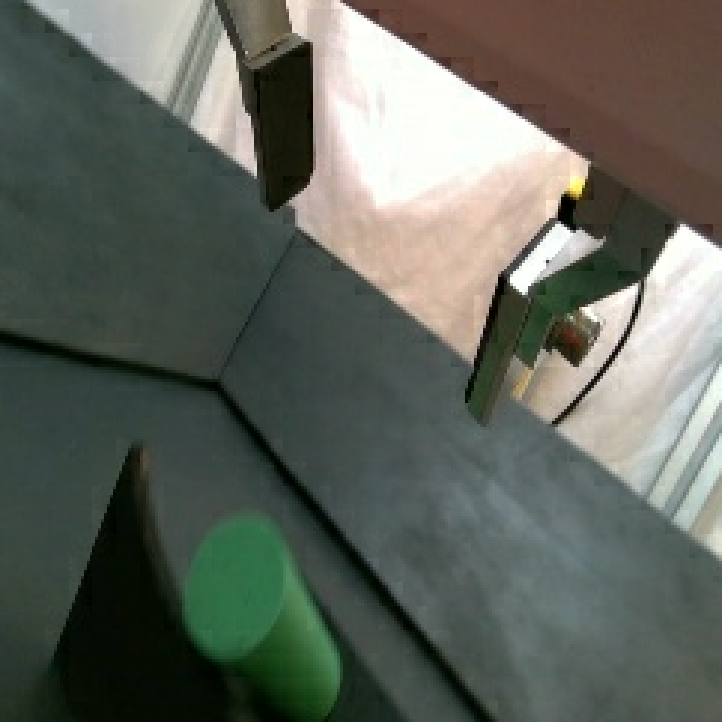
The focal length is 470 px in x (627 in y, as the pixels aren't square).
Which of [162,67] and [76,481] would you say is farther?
[162,67]

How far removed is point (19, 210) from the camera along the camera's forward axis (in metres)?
0.328

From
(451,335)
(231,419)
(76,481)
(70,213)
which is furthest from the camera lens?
(451,335)

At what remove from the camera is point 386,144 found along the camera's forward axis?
2.191ft

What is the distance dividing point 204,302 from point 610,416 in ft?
1.417

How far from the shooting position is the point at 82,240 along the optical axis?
1.200 feet

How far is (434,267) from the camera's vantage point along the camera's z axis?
0.608 meters

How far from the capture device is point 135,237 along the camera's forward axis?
1.340ft

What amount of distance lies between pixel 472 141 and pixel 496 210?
0.079m

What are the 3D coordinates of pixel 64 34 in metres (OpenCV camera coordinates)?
(-0.247, -0.204, 0.381)

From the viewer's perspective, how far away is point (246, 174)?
54.9 centimetres

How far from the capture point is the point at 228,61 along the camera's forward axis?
2.805 ft

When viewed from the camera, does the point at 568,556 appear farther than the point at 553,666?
Yes

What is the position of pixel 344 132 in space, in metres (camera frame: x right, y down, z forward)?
(-0.025, -0.258, 0.705)

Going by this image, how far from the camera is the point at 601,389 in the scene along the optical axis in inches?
19.99

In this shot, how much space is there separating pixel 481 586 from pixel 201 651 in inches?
10.30

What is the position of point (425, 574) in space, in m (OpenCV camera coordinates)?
(0.049, 0.122, 0.356)

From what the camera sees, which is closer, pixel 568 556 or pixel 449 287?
pixel 568 556

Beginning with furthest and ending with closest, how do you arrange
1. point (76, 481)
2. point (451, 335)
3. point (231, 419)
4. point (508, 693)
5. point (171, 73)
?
point (171, 73) > point (451, 335) > point (231, 419) > point (508, 693) > point (76, 481)

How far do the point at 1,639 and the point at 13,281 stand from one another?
0.725 ft

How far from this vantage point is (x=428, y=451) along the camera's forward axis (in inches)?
16.50

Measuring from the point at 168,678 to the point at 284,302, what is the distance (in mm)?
411

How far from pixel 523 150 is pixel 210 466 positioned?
456mm
